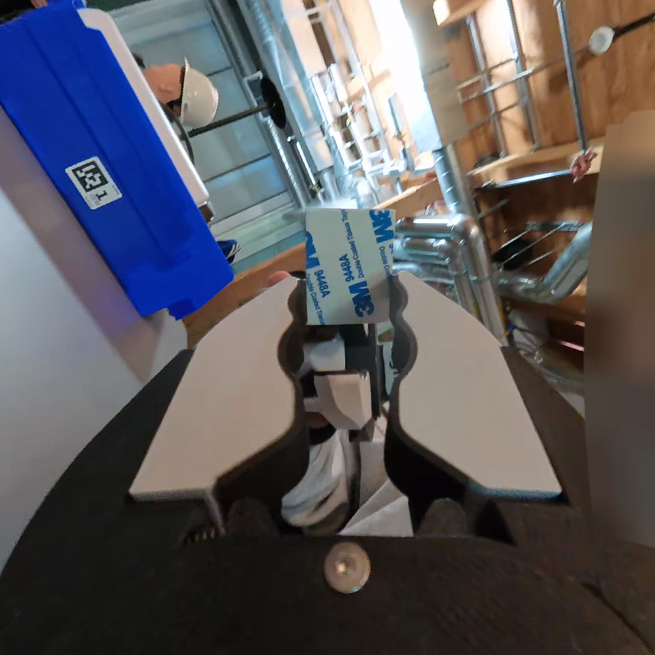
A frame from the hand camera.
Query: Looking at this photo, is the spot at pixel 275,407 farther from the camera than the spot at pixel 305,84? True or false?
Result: false
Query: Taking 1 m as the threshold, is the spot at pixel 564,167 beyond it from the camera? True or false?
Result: true
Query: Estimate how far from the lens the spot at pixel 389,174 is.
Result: Seen from the camera, the spot at pixel 389,174 lies at a depth of 3.34 m.
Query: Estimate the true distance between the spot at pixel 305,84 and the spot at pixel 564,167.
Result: From the spot at pixel 305,84 to the spot at pixel 564,167 it is 3.39 m.
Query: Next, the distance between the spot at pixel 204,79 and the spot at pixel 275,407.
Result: The direct distance between the spot at pixel 204,79 and the spot at pixel 275,407 works out to 1.90 m.
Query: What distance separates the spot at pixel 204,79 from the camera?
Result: The picture puts the spot at pixel 204,79 at a depth of 1.59 m.
